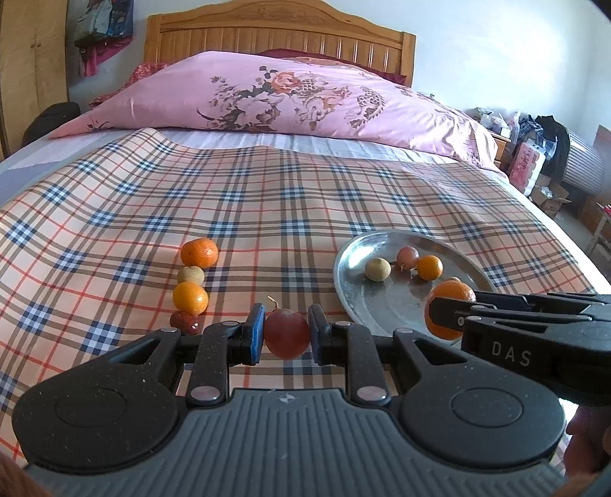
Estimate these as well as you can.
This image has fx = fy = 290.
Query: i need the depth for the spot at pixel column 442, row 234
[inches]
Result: It's roughly 16.5in from the lens.
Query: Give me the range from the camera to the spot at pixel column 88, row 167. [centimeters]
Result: Around 41.1cm.
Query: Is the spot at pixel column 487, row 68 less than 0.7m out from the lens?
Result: No.
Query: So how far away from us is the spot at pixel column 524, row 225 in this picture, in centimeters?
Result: About 41.2cm from the camera.
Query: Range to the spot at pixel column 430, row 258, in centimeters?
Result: Estimated at 32.5cm.
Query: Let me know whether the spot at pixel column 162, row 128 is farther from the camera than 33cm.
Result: Yes.
